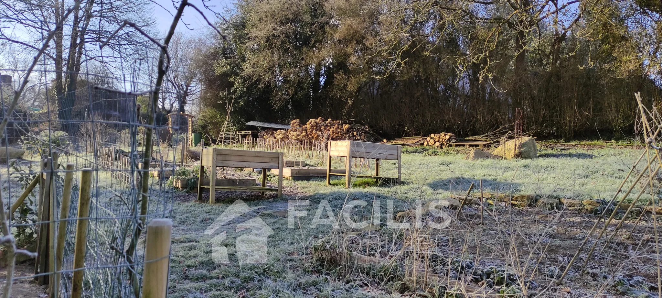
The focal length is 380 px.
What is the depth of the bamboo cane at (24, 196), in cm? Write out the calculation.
Endpoints: (39, 177), (10, 213)
Real size: about 28.6 cm
Size in pixels = sqrt((39 - 10)^2 + (213 - 177)^2) = 46 px
Distance = focal length * real size / size in pixels = 380 * 28.6 / 46 = 236.3 cm
